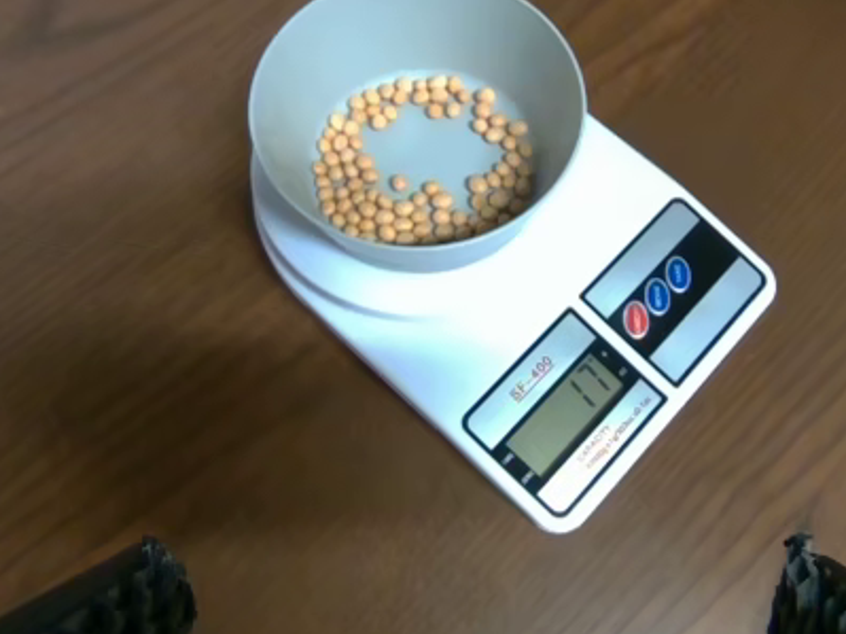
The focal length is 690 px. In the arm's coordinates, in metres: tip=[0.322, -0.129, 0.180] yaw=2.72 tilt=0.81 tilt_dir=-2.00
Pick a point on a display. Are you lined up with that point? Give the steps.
Display: at (577, 399)
Where the gripper would land if lowered straight down: (475, 601)
Gap right in the picture ≈ 0.040 m
Gap up in the picture ≈ 0.077 m
Picture right, in the arm's axes = (cos(yaw), sin(yaw)) = (cos(2.72), sin(2.72)) = (-0.912, 0.409)
Picture up, in the arm's axes = (-sin(yaw), cos(yaw)) = (-0.409, -0.912)
Move = gap right × picture right + gap up × picture up = 0.040 × (-0.912, 0.409) + 0.077 × (-0.409, -0.912) = (-0.068, -0.054) m
Target = tip + move = (0.322, -0.129) + (-0.068, -0.054) = (0.254, -0.183) m
Distance to move = √((-0.068)² + (-0.054)²) = 0.087 m
Lined up (within 0.02 m)? 0.087 ≥ 0.02, so no
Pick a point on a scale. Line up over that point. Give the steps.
Scale: at (550, 346)
Where the gripper would land if lowered straight down: (475, 601)
Gap right in the picture ≈ 0.028 m
Gap up in the picture ≈ 0.098 m
Picture right, in the arm's axes = (cos(yaw), sin(yaw)) = (cos(2.72), sin(2.72)) = (-0.912, 0.409)
Picture up, in the arm's axes = (-sin(yaw), cos(yaw)) = (-0.409, -0.912)
Move = gap right × picture right + gap up × picture up = 0.028 × (-0.912, 0.409) + 0.098 × (-0.409, -0.912) = (-0.066, -0.078) m
Target = tip + move = (0.322, -0.129) + (-0.066, -0.078) = (0.256, -0.207) m
Distance to move = √((-0.066)² + (-0.078)²) = 0.102 m
Already lined up (within 0.02 m)? 0.102 ≥ 0.02, so no
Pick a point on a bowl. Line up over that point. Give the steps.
Bowl: at (423, 22)
Where the gripper would land if lowered straight down: (475, 601)
Gap right in the picture ≈ -0.026 m
Gap up in the picture ≈ 0.220 m
Picture right, in the arm's axes = (cos(yaw), sin(yaw)) = (cos(2.72), sin(2.72)) = (-0.912, 0.409)
Picture up, in the arm's axes = (-sin(yaw), cos(yaw)) = (-0.409, -0.912)
Move = gap right × picture right + gap up × picture up = -0.026 × (-0.912, 0.409) + 0.220 × (-0.409, -0.912) = (-0.066, -0.211) m
Target = tip + move = (0.322, -0.129) + (-0.066, -0.211) = (0.256, -0.340) m
Distance to move = √((-0.066)² + (-0.211)²) = 0.221 m
Already lined up (within 0.02 m)? 0.221 ≥ 0.02, so no
